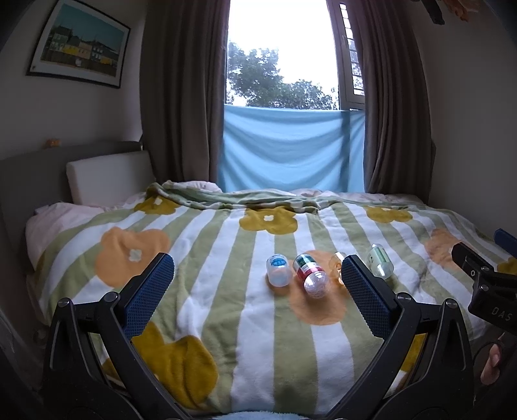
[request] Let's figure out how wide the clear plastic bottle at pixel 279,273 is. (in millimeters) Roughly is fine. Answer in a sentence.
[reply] The span of the clear plastic bottle at pixel 279,273 from edge to edge is 56 mm.
